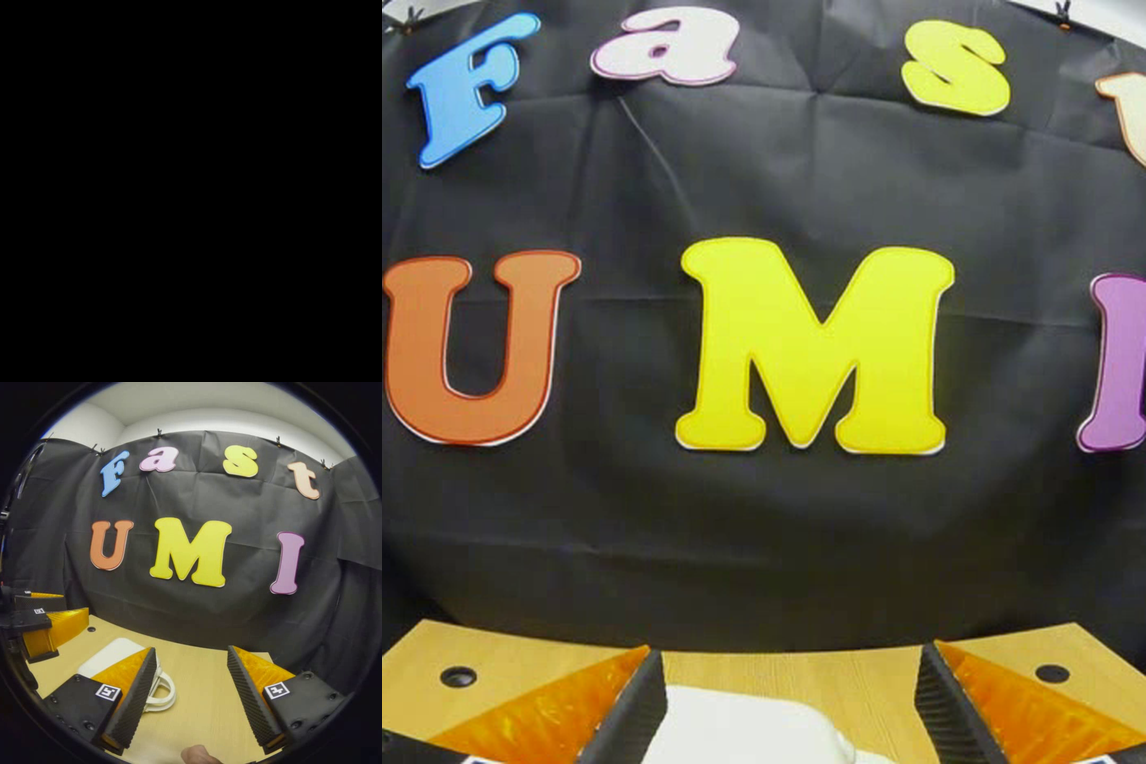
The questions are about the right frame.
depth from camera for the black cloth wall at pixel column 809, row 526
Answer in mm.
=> 627 mm
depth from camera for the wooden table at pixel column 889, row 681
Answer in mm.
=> 562 mm
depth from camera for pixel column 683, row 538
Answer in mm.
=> 622 mm
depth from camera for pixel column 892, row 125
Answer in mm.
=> 632 mm
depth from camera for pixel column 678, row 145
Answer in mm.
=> 625 mm
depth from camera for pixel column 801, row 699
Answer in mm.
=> 527 mm
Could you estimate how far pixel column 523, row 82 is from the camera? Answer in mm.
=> 618 mm
